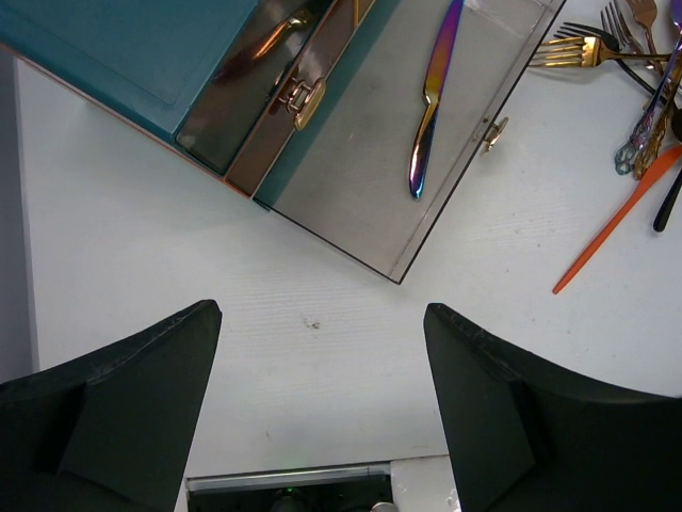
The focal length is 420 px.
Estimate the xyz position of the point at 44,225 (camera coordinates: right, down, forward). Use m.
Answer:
(-0.304, -0.039, 0.428)

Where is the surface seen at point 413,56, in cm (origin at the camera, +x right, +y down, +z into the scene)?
(7.8, -20.9, 41.9)

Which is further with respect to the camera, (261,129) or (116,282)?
(116,282)

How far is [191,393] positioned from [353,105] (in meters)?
0.36

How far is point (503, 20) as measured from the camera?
0.42 metres

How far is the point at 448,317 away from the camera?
125mm

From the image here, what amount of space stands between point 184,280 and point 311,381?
0.532ft

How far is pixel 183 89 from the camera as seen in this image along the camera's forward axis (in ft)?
0.61

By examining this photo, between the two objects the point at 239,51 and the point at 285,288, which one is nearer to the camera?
the point at 239,51

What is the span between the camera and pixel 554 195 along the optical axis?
0.41 m

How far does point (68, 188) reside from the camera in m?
0.43

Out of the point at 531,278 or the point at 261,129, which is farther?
the point at 531,278

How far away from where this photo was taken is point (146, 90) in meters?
0.19

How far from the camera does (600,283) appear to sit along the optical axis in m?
0.40

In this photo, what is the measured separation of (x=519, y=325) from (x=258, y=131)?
11.89 inches

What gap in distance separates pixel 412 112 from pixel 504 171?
108 mm

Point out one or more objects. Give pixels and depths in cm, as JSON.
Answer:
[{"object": "lowest drawer", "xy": [352, 181], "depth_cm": 41.6}, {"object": "gold fork", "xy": [581, 48], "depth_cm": 39.8}, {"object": "orange chopstick", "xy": [618, 219], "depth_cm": 40.2}, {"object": "iridescent knife", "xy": [432, 96], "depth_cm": 41.0}]

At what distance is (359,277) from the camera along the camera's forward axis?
41.2 centimetres
